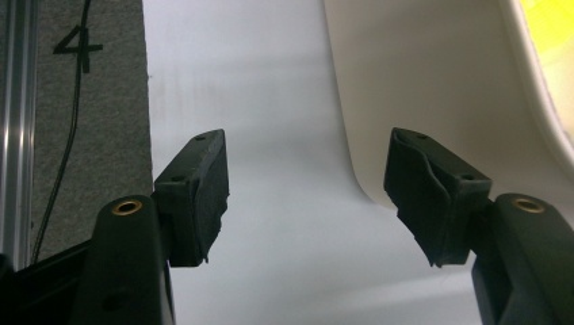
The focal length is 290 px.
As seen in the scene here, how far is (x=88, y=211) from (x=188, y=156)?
885 mm

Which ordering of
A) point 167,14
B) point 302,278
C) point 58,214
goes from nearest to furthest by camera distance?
point 302,278 → point 167,14 → point 58,214

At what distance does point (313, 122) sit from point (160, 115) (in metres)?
0.106

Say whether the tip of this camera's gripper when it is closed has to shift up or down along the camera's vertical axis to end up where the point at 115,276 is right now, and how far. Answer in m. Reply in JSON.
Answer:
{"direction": "down", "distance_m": 0.026}

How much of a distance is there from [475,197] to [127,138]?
0.915 m

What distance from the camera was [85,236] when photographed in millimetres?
787

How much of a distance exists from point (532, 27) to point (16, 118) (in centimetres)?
111.0

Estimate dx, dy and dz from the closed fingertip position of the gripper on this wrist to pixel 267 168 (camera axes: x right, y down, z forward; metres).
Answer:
(-0.018, 0.009, 0.095)

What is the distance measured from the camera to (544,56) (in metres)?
0.220

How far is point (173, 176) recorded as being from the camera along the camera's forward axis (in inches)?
3.08

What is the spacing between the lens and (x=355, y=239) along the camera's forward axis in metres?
0.200

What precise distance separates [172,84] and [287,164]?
3.86 inches

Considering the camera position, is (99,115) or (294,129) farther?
(99,115)

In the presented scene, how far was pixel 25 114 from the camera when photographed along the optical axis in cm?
82.2

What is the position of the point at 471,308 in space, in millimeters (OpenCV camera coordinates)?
(127, 100, 200)

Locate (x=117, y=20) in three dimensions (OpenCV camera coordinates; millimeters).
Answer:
(-519, -434, 891)

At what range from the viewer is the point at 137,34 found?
0.889m

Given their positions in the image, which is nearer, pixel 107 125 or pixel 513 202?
pixel 513 202

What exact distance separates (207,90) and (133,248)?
16.3 cm

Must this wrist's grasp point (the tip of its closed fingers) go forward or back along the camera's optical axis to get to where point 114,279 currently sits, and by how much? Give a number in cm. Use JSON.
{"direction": "back", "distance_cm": 5.4}

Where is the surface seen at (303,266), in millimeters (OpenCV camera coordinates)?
(11, 68, 194)

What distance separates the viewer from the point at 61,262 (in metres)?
0.067

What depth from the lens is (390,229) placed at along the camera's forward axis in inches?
8.02

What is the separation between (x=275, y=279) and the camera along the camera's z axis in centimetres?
19.1

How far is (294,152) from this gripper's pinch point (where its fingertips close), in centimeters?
9.8

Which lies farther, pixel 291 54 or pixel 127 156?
pixel 127 156

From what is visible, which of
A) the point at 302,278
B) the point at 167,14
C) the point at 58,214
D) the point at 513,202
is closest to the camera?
the point at 513,202
